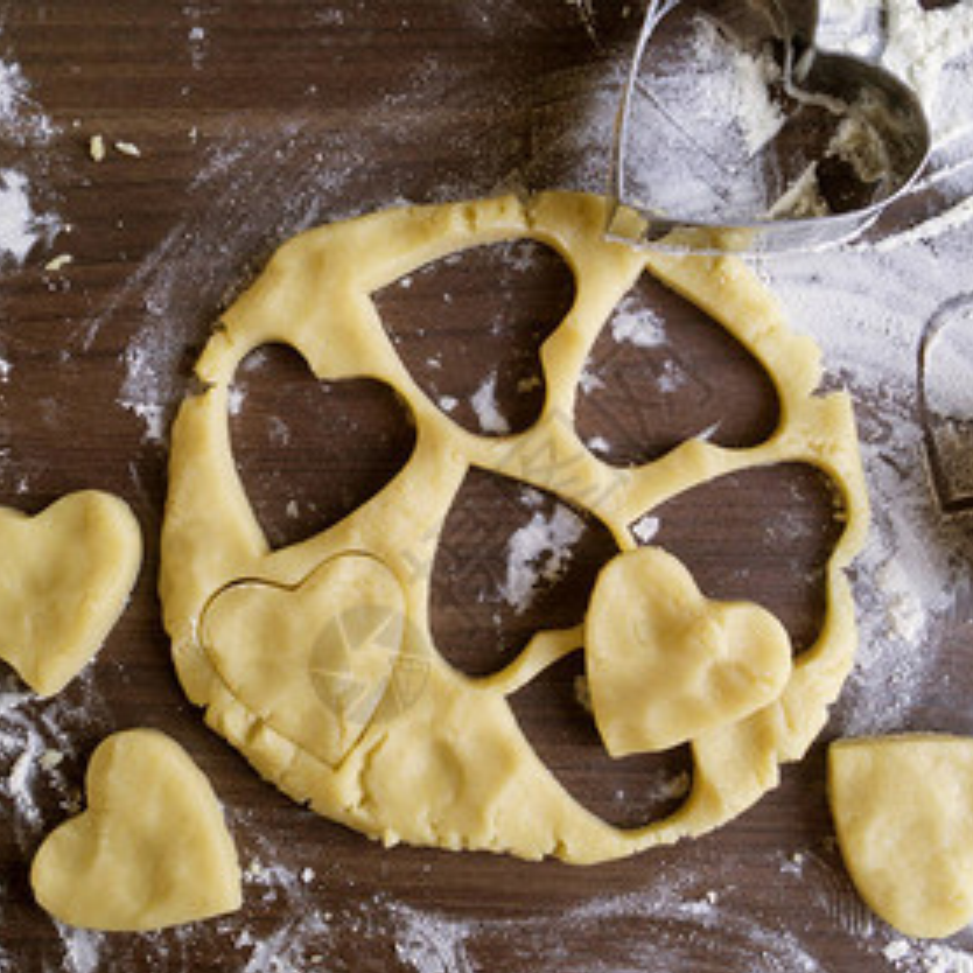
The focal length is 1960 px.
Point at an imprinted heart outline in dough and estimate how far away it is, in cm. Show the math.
Location: (316, 656)
Edge pixels: (208, 656), (425, 666)
Span in pixels = √((425 - 208)² + (666 - 656)²) = 217 px
True span ≈ 6.2 cm
Distance from the camera = focal length × true span / span in pixels = 1960 × 6.2 / 217 = 56.0 cm
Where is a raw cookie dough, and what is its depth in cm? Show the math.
Location: (449, 712)
Edge pixels: (414, 208), (547, 852)
Span in pixels = √((547 - 414)² + (852 - 208)²) = 658 px
True span ≈ 19.0 cm
Distance from the camera = focal length × true span / span in pixels = 1960 × 19.0 / 658 = 56.6 cm
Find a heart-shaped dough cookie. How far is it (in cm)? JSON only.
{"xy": [929, 824], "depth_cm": 56.7}
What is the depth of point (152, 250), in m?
0.57
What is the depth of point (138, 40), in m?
0.57
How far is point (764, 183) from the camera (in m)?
0.57
